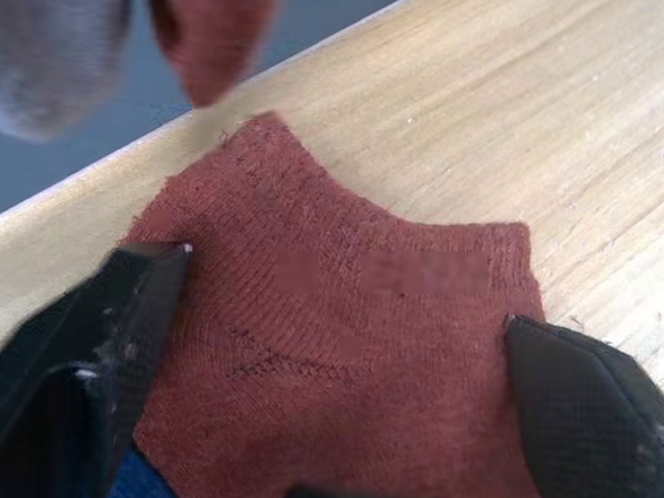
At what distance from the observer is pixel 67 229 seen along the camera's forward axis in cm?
11.1

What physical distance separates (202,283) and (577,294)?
0.086 metres

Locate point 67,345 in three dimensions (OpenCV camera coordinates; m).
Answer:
(-0.032, 0.012, 0.063)

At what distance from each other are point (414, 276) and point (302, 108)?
5.0cm

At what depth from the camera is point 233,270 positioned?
4.07 inches

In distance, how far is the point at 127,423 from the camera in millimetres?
71

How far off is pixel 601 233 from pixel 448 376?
59 millimetres

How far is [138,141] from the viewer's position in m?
0.116

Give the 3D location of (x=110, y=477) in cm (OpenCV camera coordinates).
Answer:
(-3.0, 3.1, 6.7)

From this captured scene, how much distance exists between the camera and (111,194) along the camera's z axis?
0.113m

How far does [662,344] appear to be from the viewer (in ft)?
0.402

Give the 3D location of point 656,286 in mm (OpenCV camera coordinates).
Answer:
(79, 9, 127)

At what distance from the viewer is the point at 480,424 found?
0.333 feet

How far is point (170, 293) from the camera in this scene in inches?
3.45

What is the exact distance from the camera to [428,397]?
0.101 metres

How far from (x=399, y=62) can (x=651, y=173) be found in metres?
0.071

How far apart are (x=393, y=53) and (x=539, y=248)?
6.3cm

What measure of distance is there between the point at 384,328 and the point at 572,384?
3.6cm

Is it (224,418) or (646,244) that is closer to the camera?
(224,418)

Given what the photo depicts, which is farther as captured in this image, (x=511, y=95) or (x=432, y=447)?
(x=511, y=95)
